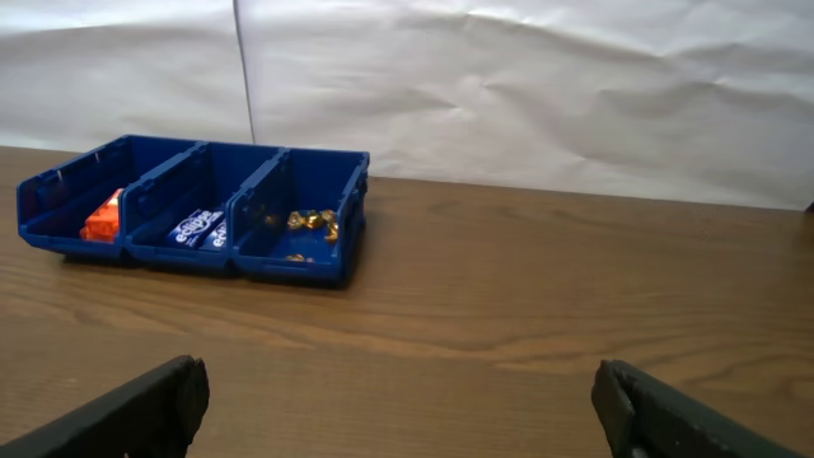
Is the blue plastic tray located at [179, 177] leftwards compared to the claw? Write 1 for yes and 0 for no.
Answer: 1
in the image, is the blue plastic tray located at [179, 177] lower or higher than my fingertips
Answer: higher
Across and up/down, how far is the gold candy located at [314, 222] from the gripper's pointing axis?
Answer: left 11 cm / down 14 cm
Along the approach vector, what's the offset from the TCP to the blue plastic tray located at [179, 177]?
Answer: 33 cm
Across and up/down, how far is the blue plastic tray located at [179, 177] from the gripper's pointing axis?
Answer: left 24 cm / down 8 cm
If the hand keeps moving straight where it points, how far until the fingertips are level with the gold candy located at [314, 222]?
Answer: 34 cm
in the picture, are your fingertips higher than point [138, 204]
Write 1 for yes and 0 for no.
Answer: 0
